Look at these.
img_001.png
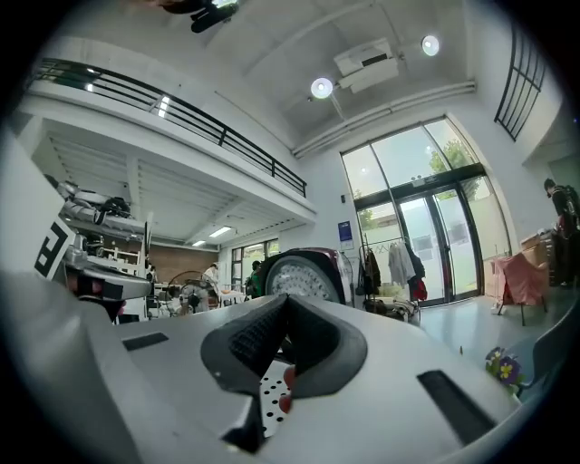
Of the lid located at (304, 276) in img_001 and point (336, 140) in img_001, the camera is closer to the lid located at (304, 276) in img_001.
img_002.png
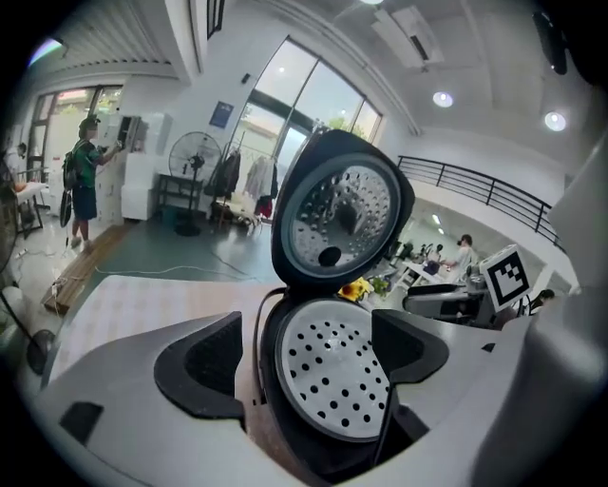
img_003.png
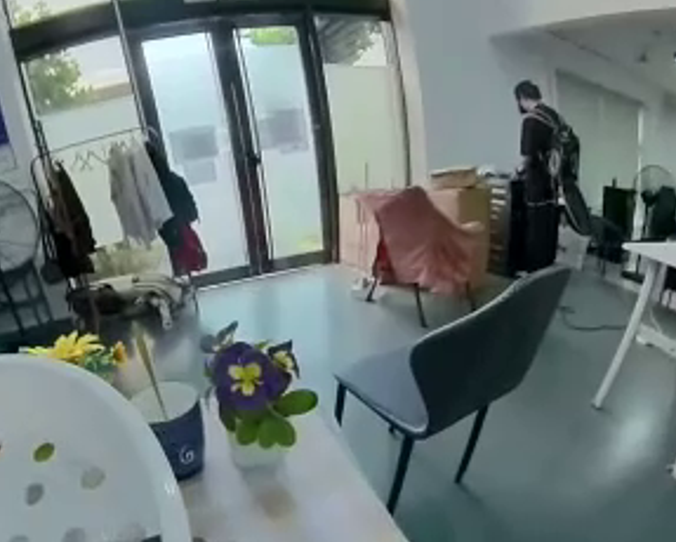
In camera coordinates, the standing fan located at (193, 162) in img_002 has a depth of 5 ft.
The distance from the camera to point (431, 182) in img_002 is 11 ft.
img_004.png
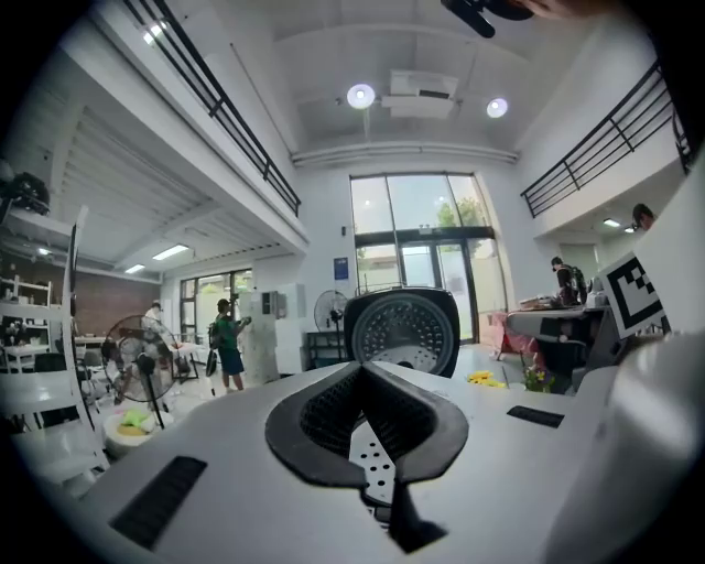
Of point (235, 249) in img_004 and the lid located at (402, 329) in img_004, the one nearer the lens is the lid located at (402, 329) in img_004.
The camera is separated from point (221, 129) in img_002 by 6 ft.
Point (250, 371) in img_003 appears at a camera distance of 1 ft.
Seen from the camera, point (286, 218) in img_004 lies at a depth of 8 ft.
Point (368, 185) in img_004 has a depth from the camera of 13 ft.
